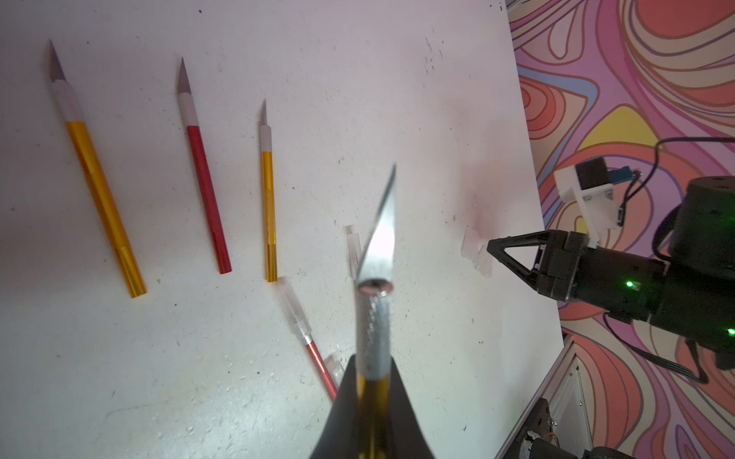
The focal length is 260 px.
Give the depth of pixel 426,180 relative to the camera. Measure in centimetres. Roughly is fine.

32 cm.

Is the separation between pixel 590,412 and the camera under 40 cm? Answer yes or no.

No.

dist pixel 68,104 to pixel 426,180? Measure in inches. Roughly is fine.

12 in.

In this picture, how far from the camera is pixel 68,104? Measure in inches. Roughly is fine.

5 in.

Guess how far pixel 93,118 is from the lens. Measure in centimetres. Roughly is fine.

14 cm.

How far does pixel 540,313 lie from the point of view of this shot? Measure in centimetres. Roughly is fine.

49 cm.

